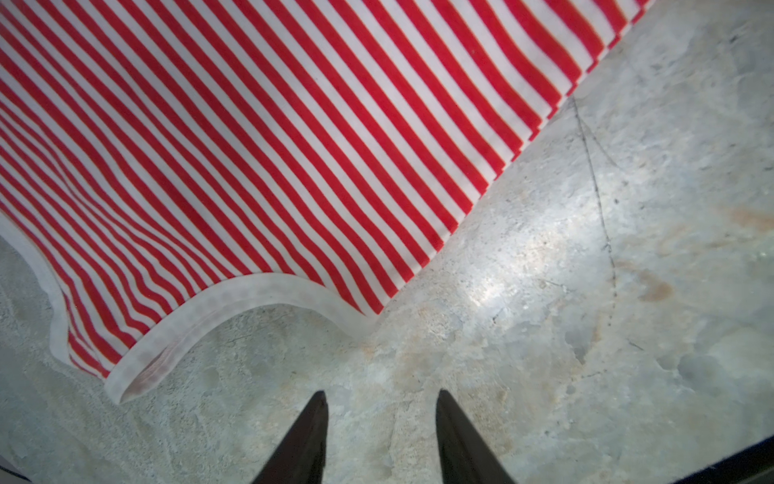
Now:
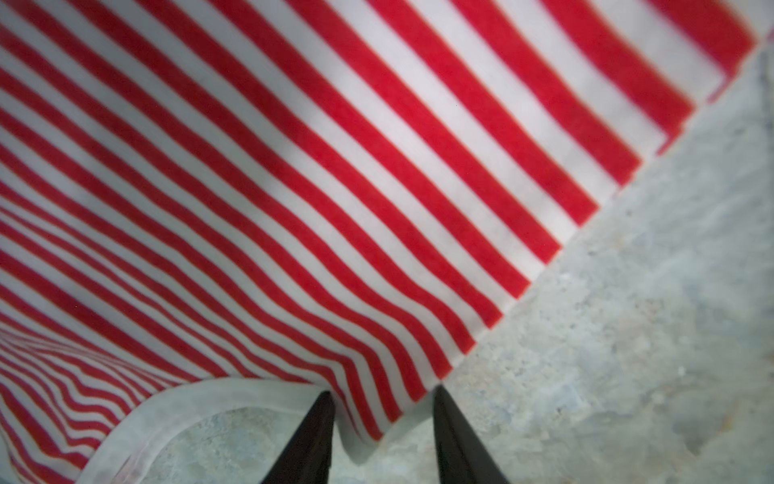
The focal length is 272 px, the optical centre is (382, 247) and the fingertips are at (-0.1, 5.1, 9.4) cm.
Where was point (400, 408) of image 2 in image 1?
[381, 302]
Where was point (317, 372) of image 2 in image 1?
[326, 273]
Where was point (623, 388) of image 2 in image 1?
[532, 301]
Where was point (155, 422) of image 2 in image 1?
[202, 311]
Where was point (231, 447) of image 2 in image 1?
[250, 351]
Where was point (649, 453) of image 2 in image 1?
[553, 362]
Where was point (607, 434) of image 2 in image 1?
[525, 343]
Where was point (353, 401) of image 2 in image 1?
[344, 297]
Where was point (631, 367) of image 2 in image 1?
[535, 284]
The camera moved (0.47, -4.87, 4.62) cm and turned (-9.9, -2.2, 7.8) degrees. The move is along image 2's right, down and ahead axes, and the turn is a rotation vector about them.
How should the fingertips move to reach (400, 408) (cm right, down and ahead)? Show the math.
In image 1: (381, 302)
Lens distortion: small
Without the rotation = (381, 302) rotated by (9.9, 2.2, -7.8) degrees = (396, 253)
Shift in y = 253 − 408 = -155 px
Pixels from centre = 253 − 247 = 6 px
Depth = (focal length × move down − pixels from centre × move ahead) / shift = (272 × (-4.87) − 6 × 4.62) / (-155) = (-1324.64 − 27.72) / (-155) = -1352.36 / (-155) = 8.7 cm
Right of the camera ≈ 0.6 cm
Down from the camera ≈ 4.8 cm
Offset = (right, down, depth) − fingertips = (0.6, 4.8, 8.7) − (-0.1, 5.1, 9.4) = (0.7, -0.3, -0.7) cm
Would closing now pinch that exact spot? yes
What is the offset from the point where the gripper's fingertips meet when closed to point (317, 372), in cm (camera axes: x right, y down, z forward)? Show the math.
In image 1: (326, 273)
Lens distortion: small
Without the rotation = (326, 273) rotated by (9.9, 2.2, -7.8) degrees = (338, 233)
Shift in y = 233 − 372 = -139 px
Pixels from centre = 233 − 247 = -14 px
Depth = (focal length × move down − pixels from centre × move ahead) / shift = (272 × (-4.87) − (-14) × 4.62) / (-139) = (-1324.64 − (-64.68)) / (-139) = -1259.96 / (-139) = 9.1 cm
Right of the camera ≈ -2.1 cm
Down from the camera ≈ 3.9 cm
Offset = (right, down, depth) − fingertips = (-2.1, 3.9, 9.1) − (-0.1, 5.1, 9.4) = (-2.0, -1.2, -0.3) cm
Would closing now pinch that exact spot? maybe
